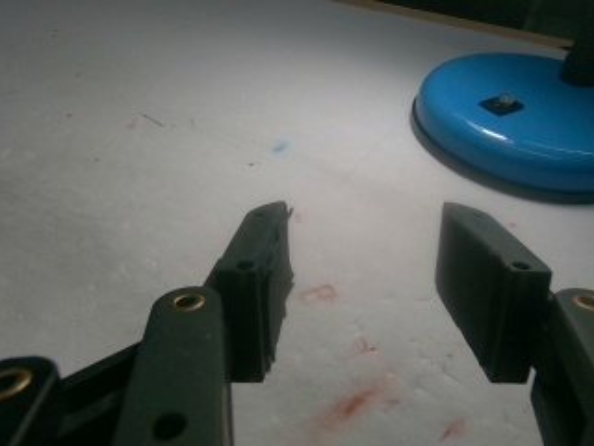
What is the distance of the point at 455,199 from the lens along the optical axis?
0.651 feet

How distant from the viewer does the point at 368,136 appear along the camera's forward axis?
243mm

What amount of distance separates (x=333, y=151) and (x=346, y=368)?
0.13 m

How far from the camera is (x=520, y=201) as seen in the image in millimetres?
195

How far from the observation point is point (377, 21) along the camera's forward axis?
400 millimetres

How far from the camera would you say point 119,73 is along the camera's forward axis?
31.2cm

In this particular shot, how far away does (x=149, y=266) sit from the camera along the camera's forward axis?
17.2 cm

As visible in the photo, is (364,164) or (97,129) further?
(97,129)

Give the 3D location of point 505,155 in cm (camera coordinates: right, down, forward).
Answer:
(10.6, -3.4, 19.5)

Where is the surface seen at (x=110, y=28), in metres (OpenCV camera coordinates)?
(-0.170, -0.178, 0.383)

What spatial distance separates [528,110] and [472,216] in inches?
6.39

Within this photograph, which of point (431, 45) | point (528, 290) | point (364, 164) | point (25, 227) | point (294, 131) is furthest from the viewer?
point (431, 45)

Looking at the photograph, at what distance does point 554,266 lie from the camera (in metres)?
0.16

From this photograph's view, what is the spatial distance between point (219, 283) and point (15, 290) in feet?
0.43

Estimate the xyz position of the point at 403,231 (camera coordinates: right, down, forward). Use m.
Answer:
(0.049, 0.004, 0.183)

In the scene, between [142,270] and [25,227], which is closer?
[142,270]

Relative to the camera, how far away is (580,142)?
19.1 cm

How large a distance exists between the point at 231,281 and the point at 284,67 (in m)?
0.28

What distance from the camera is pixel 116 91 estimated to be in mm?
289

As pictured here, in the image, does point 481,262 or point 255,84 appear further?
point 255,84

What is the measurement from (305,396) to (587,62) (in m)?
0.25

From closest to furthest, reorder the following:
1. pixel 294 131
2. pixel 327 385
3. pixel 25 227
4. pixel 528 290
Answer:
1. pixel 528 290
2. pixel 327 385
3. pixel 25 227
4. pixel 294 131

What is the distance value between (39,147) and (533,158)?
0.27 meters
